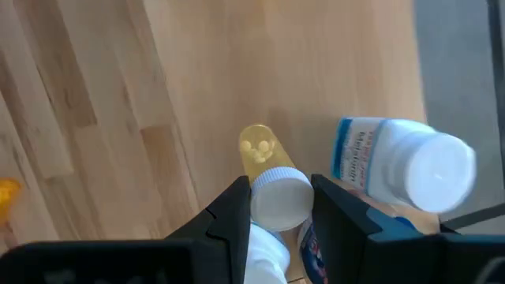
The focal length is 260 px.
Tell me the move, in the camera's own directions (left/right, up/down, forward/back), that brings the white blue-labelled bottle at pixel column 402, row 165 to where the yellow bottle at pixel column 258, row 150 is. Left: 0.069 m, up: 0.006 m and forward: 0.034 m.
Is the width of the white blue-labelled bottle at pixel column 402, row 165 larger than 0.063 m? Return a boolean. False
